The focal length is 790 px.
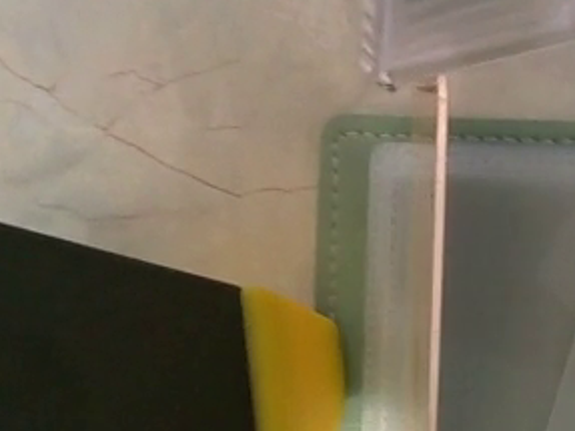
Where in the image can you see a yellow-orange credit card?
(437, 315)

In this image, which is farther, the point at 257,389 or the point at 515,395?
the point at 515,395

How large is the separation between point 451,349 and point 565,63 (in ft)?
0.164

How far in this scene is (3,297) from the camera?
8.1cm

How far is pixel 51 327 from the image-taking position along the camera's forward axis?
3.29 inches

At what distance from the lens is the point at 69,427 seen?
0.275 ft

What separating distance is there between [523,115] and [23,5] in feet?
0.329

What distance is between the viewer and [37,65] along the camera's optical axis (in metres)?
0.164

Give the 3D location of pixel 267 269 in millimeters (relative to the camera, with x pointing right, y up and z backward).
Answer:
(-3, -10, -144)

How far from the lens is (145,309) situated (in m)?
0.091

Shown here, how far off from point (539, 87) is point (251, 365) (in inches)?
2.48

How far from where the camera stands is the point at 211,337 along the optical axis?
9.7cm

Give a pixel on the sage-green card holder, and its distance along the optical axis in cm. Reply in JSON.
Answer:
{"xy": [351, 195], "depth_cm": 13.6}

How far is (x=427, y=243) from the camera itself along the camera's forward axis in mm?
130

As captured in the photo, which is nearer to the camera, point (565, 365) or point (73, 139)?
point (565, 365)

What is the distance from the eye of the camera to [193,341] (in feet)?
0.312

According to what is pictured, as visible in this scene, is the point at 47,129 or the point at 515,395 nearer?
the point at 515,395

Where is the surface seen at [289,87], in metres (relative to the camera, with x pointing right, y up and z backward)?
(0.001, 0.022, -0.141)
